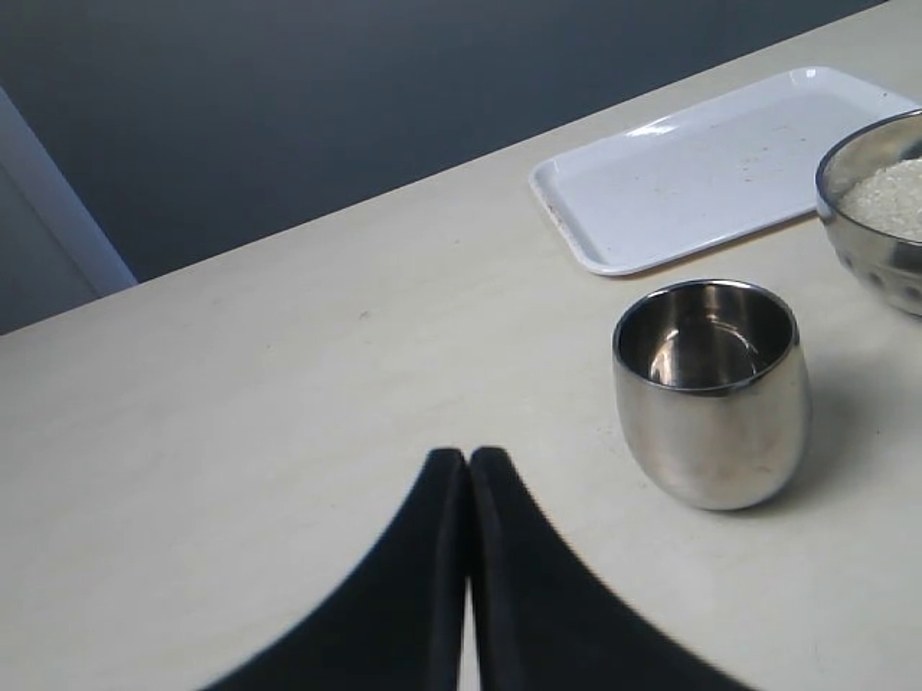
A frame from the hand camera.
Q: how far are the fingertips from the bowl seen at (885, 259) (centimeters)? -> 27.8 centimeters
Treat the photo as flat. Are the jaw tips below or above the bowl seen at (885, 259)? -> below
